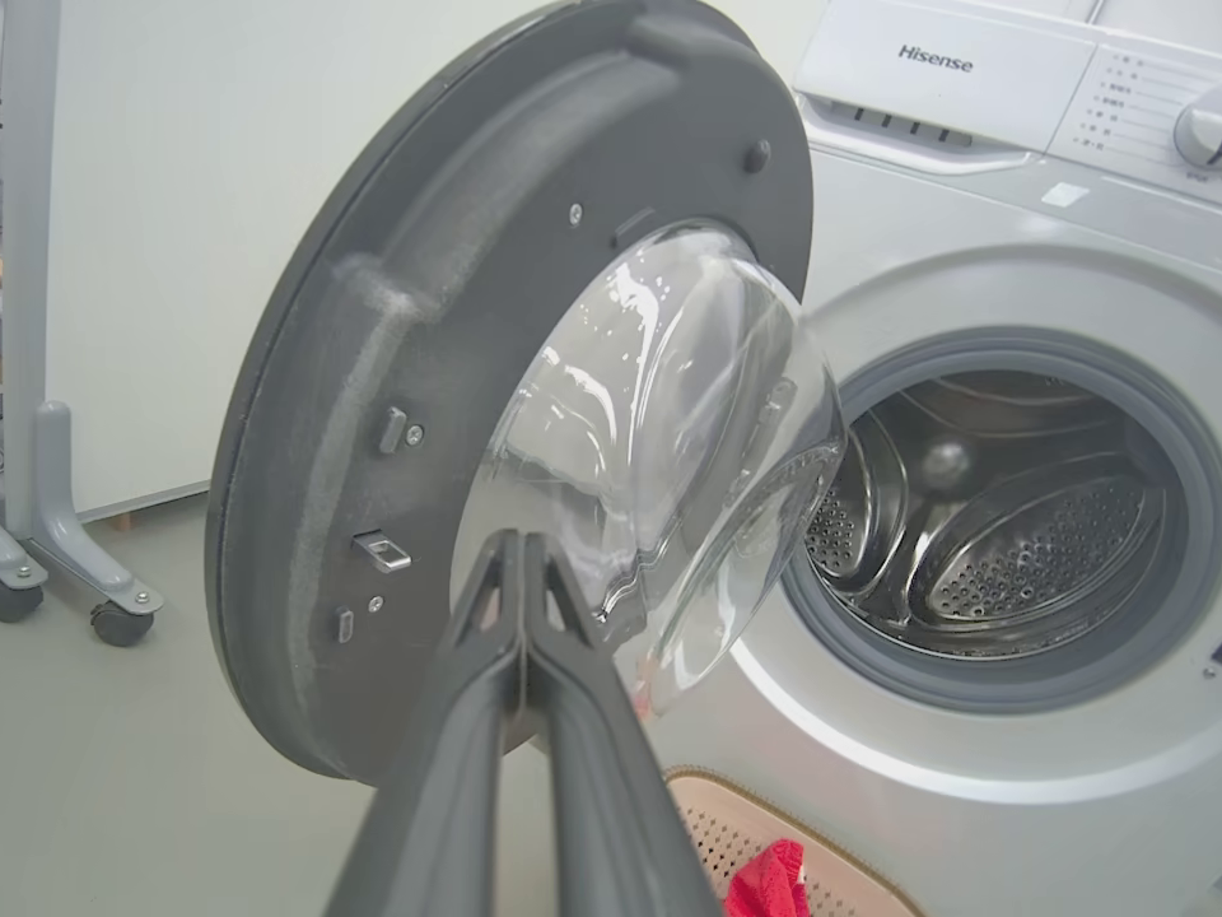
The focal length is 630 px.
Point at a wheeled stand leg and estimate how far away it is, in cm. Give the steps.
Pixel: (122, 615)
Edge pixels: (34, 442), (134, 643)
Size in pixels = sqrt((134 - 34)^2 + (643 - 442)^2) = 225 px
True size ≈ 27.0 cm
Distance from the camera = focal length * true size / size in pixels = 630 * 27.0 / 225 = 75.6 cm
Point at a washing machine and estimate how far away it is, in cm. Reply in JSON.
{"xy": [915, 660], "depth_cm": 56.4}
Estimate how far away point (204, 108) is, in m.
0.707
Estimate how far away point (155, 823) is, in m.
0.549
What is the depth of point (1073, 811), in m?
0.489
